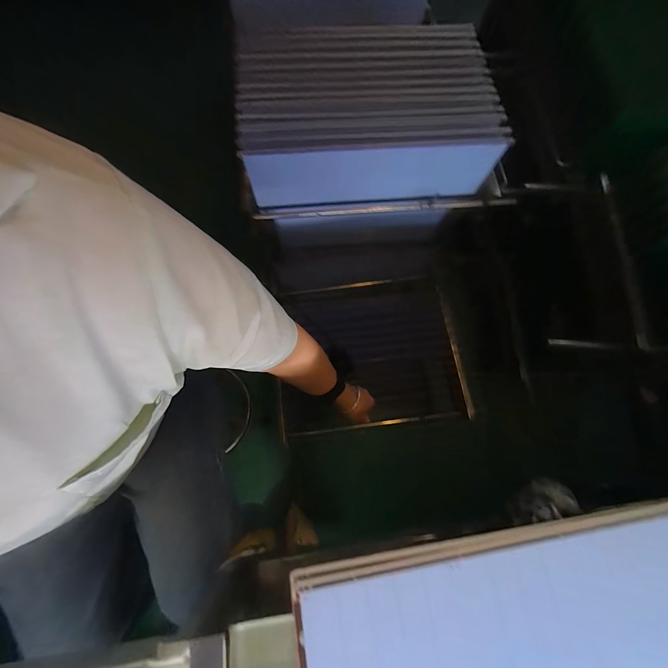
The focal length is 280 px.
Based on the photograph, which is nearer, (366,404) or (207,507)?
(207,507)

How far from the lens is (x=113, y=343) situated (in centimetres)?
17.2

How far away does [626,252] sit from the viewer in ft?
1.886

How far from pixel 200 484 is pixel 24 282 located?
0.395 metres

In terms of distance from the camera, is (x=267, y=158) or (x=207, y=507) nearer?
(x=207, y=507)

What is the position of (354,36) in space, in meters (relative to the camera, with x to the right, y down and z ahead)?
(0.045, -0.639, 0.609)

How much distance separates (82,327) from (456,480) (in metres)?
0.915

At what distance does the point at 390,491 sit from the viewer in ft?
2.786

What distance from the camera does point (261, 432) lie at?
3.189 ft

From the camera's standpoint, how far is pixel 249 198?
1.943 ft

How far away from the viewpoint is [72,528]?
437 millimetres

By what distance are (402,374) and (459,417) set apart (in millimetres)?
237

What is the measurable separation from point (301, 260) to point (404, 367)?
45.9cm

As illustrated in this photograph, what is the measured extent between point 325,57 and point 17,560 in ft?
3.295

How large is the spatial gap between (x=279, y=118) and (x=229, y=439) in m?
0.857

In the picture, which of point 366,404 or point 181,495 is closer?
point 181,495

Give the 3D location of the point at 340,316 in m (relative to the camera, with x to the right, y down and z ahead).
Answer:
(0.019, -0.048, 0.784)

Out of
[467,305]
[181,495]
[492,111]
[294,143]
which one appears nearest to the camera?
[181,495]

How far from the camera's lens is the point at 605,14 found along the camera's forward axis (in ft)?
1.674

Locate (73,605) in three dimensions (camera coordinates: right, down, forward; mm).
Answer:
(-369, 384, 402)

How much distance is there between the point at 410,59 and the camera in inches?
23.55

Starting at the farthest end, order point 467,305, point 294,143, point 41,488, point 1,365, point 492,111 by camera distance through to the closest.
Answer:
point 467,305
point 492,111
point 294,143
point 41,488
point 1,365

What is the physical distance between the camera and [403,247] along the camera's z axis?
888 millimetres
